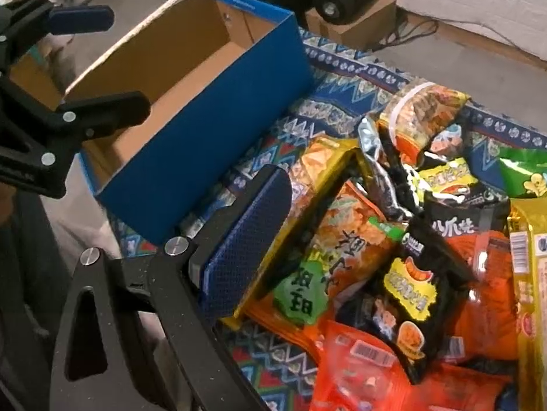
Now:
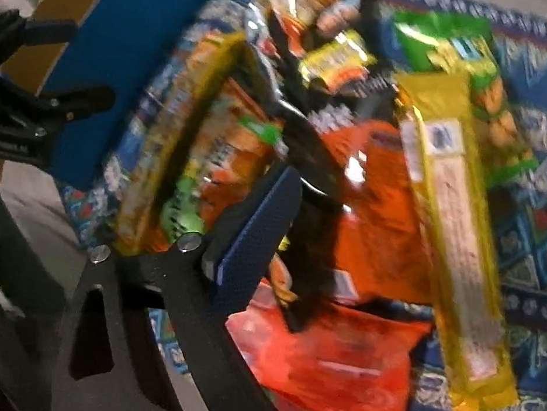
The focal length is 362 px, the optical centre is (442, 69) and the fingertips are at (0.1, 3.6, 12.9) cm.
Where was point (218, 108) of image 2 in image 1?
[342, 206]
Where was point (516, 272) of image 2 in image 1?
out of view
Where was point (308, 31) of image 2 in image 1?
[421, 152]
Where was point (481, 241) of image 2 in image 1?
out of view
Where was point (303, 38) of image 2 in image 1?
[418, 157]
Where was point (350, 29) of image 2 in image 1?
[459, 156]
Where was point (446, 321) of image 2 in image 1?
[531, 371]
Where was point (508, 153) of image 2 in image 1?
out of view
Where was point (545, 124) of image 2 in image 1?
out of view
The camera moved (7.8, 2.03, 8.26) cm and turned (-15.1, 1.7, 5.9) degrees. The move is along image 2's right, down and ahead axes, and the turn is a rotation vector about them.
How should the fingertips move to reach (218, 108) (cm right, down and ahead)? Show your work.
In image 1: (342, 206)
Lens distortion: too large to triangulate
Depth by eye ≈ 23.4 cm
Right of the camera ≈ -16.9 cm
Down from the camera ≈ 3.0 cm
From the fingertips = (right, down, depth) - fingertips = (-16.9, 3.0, 23.4) - (0.1, 3.6, 12.9) = (-17.0, -0.6, 10.5) cm
Between the fingers? no
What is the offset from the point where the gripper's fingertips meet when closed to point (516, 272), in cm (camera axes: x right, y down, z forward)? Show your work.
In image 1: out of view, so can't triangulate
Depth by eye ≈ 21.6 cm
Right of the camera ≈ 5.1 cm
Down from the camera ≈ 13.9 cm
From the fingertips = (right, down, depth) - fingertips = (5.1, 13.9, 21.6) - (0.1, 3.6, 12.9) = (5.0, 10.3, 8.7) cm
Between the fingers? no
